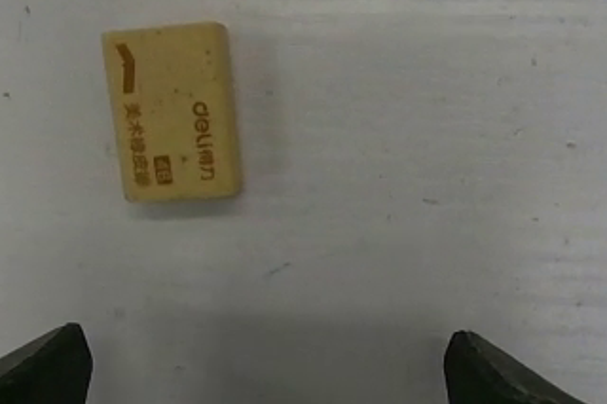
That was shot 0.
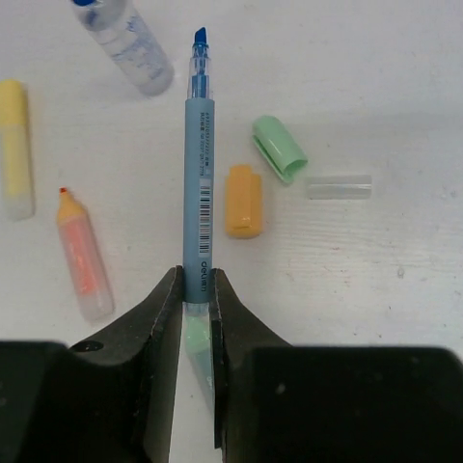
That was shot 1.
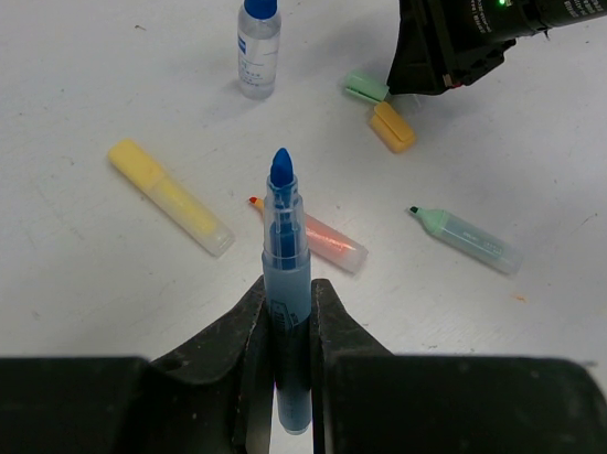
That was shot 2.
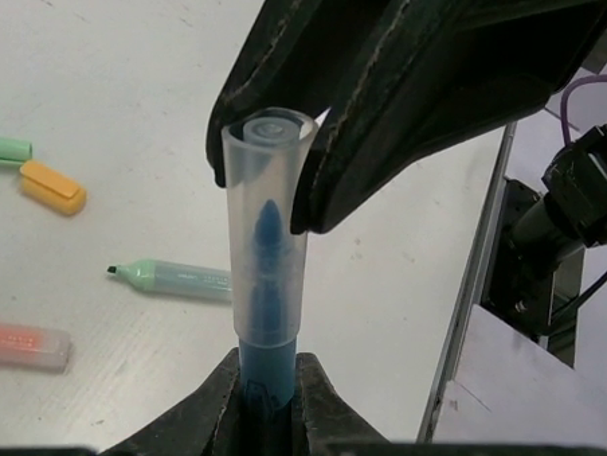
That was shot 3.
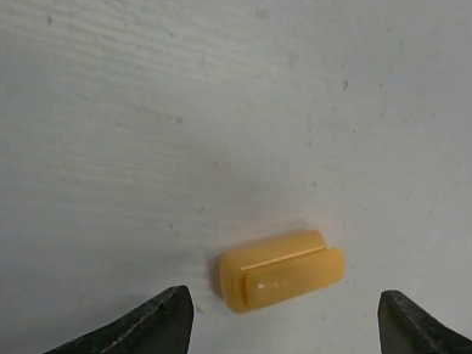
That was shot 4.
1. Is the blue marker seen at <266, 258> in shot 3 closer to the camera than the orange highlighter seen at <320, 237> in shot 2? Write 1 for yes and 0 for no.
1
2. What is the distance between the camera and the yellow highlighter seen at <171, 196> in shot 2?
33.1cm.
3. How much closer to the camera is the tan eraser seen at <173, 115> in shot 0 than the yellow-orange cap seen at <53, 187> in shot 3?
23.1cm.
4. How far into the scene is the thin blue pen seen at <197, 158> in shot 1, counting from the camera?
13.7cm.
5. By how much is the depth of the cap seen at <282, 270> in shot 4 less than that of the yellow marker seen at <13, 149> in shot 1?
12.9cm.
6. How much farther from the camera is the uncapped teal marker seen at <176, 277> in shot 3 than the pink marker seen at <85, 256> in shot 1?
10.5cm.
